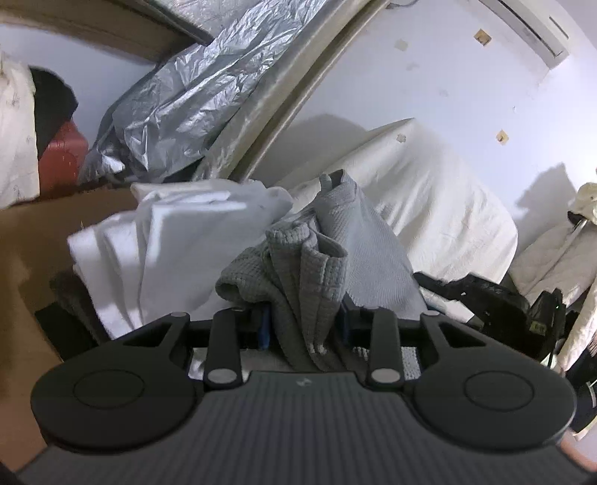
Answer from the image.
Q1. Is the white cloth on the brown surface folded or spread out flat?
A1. The white cloth is folded.

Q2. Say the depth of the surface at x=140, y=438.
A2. The camera is 0.039 m from the surface at x=140, y=438.

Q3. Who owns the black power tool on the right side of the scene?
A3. The photo does not show who owns the tool, so this cannot be determined.

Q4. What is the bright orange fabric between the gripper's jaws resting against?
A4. The fabric is grey, not orange.

